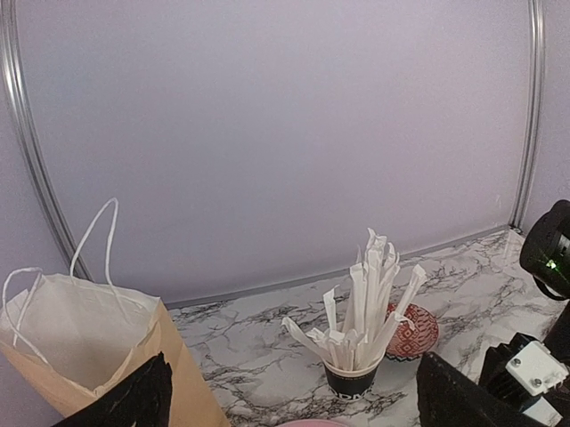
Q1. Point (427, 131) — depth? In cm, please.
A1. About 59.4 cm.

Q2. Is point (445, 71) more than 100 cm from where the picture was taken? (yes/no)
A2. No.

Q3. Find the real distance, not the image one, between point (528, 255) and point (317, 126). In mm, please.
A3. About 430 mm.

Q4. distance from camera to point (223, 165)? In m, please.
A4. About 0.544 m.

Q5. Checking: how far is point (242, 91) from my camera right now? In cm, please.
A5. About 49.5 cm.

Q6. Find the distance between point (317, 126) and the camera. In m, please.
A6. About 0.547 m.

